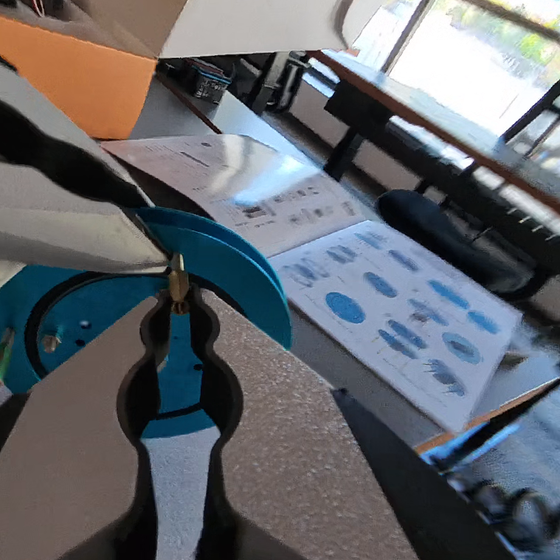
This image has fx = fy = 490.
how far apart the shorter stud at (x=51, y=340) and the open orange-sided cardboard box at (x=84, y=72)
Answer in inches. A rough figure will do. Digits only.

14

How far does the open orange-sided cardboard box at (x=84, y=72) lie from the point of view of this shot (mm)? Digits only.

438

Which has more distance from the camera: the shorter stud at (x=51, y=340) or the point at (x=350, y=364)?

point at (x=350, y=364)

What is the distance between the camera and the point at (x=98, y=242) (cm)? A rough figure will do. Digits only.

14

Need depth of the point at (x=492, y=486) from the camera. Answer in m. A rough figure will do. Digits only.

0.51

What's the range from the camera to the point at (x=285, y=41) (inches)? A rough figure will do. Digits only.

24

